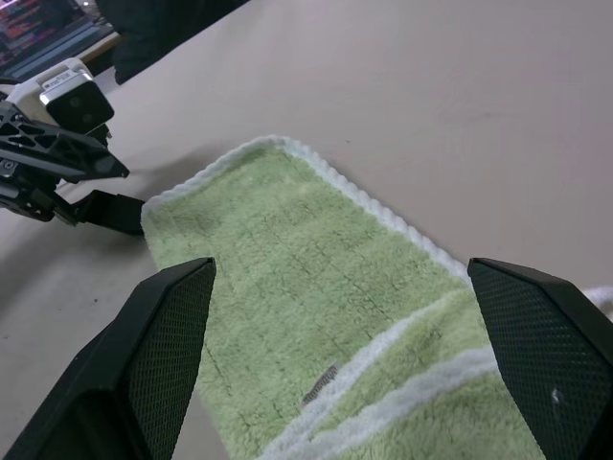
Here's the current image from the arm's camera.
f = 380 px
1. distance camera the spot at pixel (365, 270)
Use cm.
18.2 cm
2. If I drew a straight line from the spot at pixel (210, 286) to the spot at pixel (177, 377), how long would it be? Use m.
0.029 m
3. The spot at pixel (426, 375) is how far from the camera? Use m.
0.132 m
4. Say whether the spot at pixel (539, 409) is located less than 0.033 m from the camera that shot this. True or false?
false
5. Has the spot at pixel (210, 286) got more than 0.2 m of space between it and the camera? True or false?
false
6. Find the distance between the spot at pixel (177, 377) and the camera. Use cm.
7.4 cm
